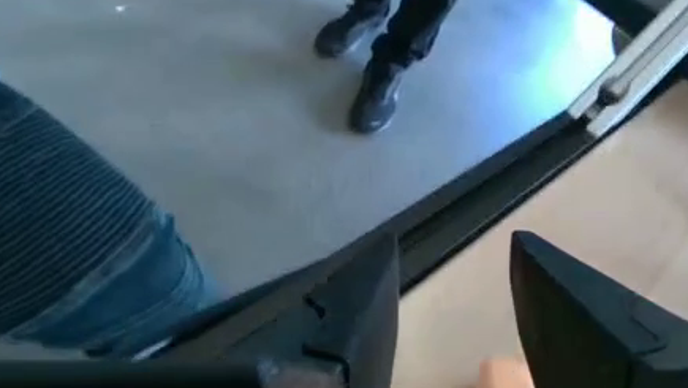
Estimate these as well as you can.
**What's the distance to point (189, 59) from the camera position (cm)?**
The depth is 127.1 cm.

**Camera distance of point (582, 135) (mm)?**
Roughly 226 mm.

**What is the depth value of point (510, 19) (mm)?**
The camera is 1753 mm from point (510, 19).

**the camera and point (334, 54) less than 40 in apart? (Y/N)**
N

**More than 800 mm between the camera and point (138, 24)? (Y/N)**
Y

